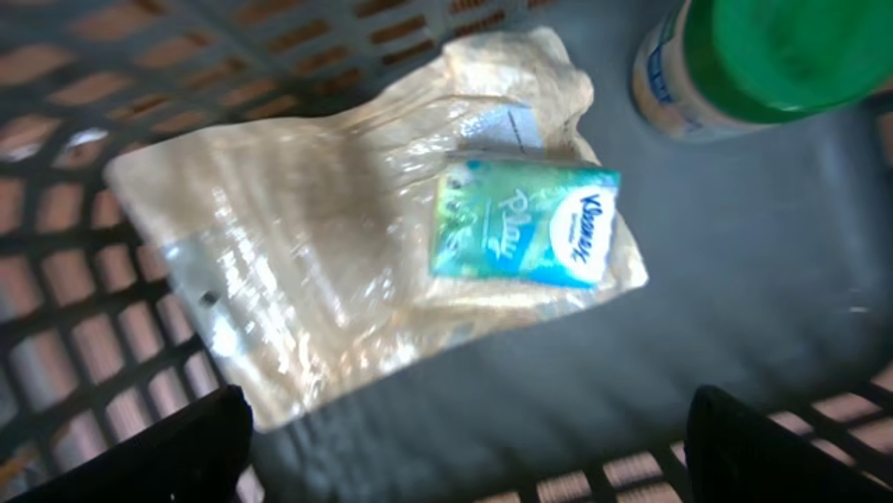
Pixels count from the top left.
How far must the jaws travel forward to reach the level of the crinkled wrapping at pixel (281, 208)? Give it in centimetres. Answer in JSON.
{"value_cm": 13.9}
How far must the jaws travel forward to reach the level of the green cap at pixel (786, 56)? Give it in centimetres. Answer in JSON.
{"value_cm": 9.4}
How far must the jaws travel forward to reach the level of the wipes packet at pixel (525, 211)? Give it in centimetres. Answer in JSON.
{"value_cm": 10.3}
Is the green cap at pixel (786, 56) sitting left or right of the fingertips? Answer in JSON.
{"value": "right"}
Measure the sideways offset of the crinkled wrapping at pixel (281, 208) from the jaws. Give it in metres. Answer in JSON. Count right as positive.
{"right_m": -0.082}
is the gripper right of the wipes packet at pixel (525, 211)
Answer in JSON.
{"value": false}
